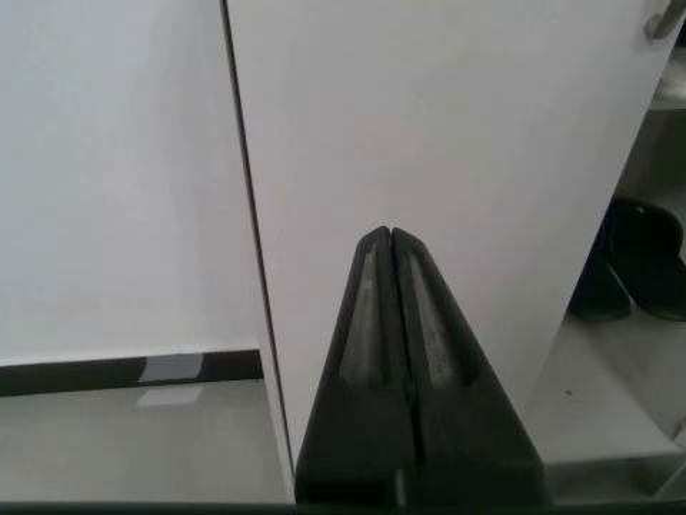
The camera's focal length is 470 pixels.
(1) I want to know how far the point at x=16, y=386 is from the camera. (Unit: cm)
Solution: The camera is 70.4 centimeters from the point at x=16, y=386.
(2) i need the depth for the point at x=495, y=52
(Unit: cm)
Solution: Around 24.5 centimeters.
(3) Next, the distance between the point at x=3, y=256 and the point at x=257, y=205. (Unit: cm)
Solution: Just about 46.3 centimeters.
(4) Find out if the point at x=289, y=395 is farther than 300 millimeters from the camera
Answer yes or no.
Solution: yes
